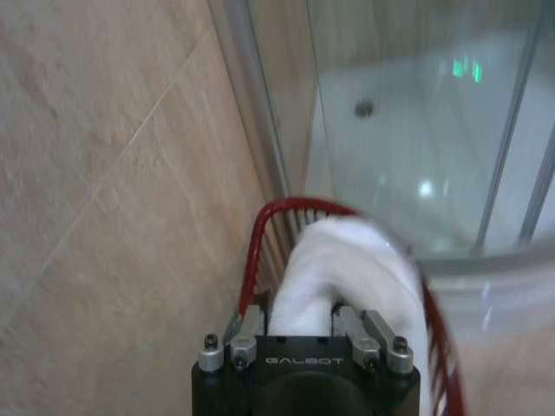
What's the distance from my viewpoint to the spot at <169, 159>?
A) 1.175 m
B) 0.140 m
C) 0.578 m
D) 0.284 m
D)
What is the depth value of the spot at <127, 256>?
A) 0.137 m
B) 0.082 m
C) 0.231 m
C)
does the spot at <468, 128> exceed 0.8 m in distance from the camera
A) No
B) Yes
A)
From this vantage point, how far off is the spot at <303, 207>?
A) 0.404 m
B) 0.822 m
A)
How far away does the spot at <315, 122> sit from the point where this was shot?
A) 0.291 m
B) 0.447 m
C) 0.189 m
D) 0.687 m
B)
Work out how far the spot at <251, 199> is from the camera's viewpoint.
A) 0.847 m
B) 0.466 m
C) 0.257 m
B)
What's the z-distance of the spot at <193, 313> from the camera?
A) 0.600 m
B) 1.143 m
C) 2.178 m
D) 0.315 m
D)
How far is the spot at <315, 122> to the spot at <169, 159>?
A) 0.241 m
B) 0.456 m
A)
